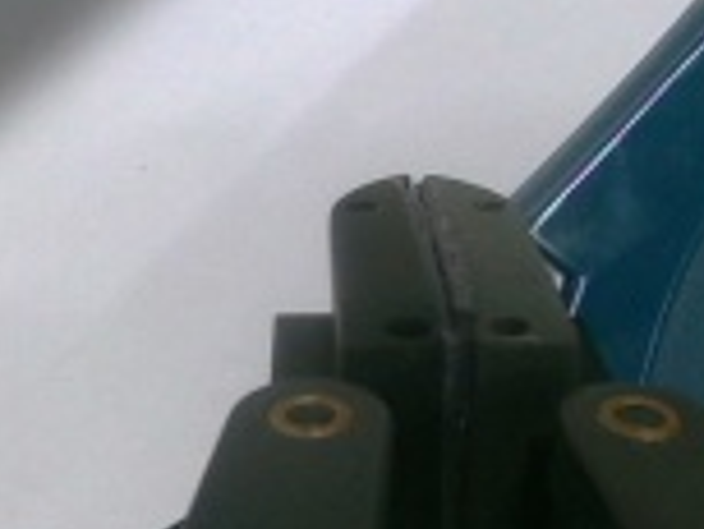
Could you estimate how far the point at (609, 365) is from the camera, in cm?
9.5 centimeters

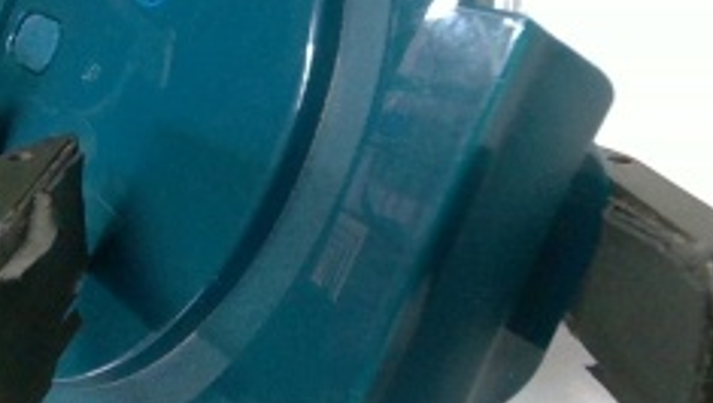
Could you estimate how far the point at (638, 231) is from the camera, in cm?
7.6 centimeters

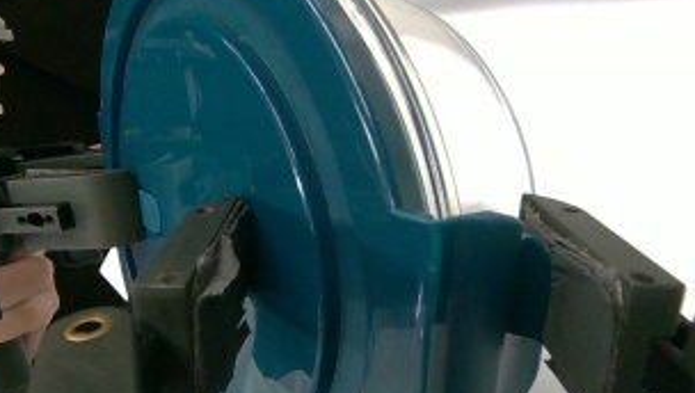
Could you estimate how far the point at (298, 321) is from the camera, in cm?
9.0 centimeters

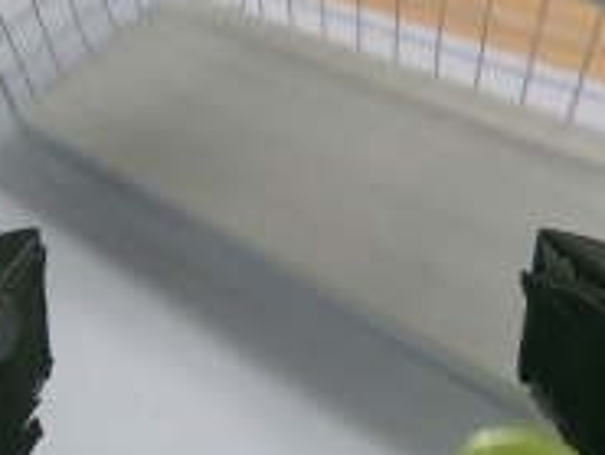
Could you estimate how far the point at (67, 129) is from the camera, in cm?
41.3 centimeters

